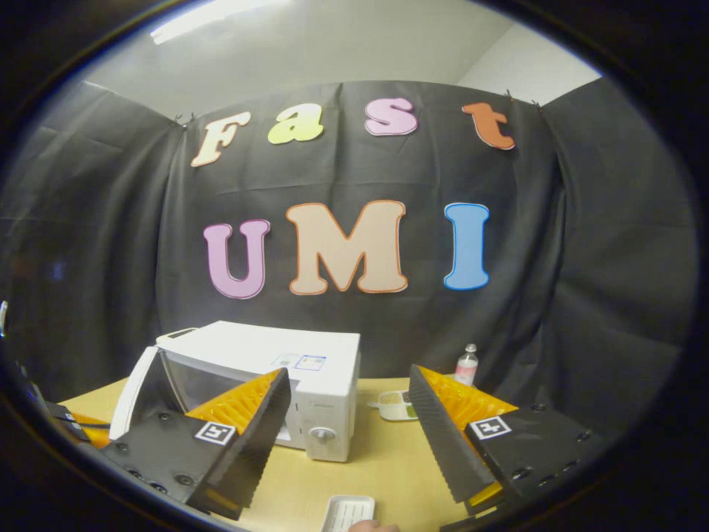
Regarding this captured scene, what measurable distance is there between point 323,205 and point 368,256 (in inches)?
9.28

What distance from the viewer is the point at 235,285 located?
2.600 feet

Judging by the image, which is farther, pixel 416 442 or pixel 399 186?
pixel 399 186

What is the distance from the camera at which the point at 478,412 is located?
8.0 cm

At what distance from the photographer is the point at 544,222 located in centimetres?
65.5

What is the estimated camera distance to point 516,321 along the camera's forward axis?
2.358ft

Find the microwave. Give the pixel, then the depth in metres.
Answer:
(309,370), 0.370 metres

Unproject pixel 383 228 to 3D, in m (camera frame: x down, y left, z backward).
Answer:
(-0.133, -0.092, -0.731)

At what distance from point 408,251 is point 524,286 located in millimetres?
471

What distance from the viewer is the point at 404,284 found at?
73.6 cm

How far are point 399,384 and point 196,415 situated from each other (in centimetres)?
77.1

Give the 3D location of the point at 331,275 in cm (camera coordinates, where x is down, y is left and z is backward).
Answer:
(3.6, 7.4, -75.3)

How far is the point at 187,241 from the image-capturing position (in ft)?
2.657

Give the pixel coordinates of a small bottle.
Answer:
(465, 364)

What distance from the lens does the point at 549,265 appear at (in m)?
0.675

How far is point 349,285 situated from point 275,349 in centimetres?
35.5

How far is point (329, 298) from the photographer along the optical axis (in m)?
0.758

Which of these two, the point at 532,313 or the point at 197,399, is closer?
the point at 197,399
